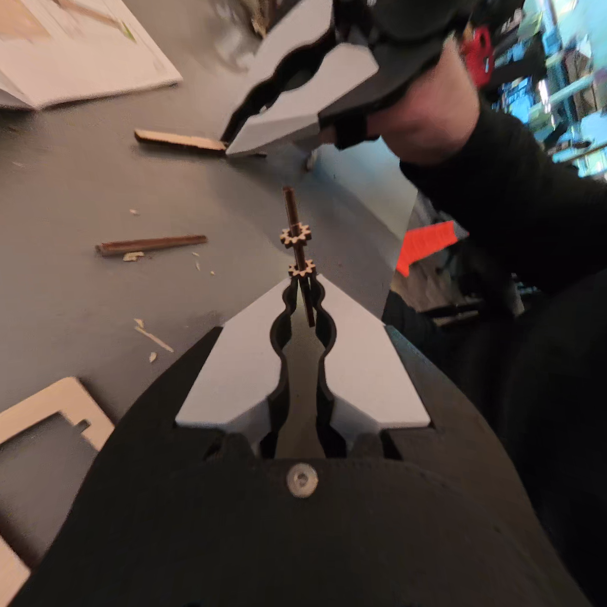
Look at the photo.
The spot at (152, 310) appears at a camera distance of 12.7 cm.
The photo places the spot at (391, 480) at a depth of 4.9 cm.
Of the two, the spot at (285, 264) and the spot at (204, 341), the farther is the spot at (285, 264).
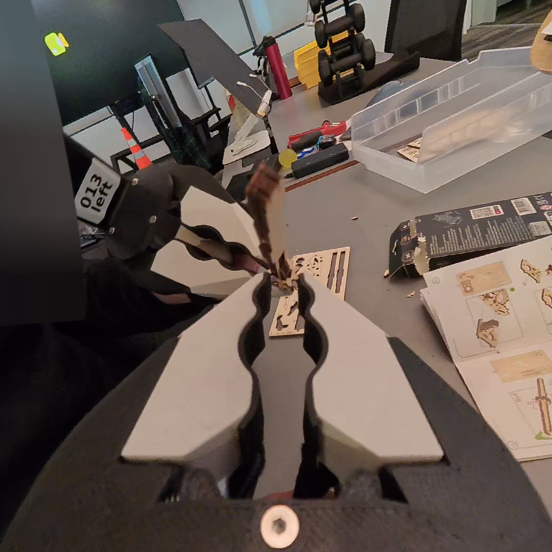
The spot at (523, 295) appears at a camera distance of 27.3 cm.
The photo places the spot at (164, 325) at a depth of 34.5 cm.
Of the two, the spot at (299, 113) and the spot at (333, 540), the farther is the spot at (299, 113).
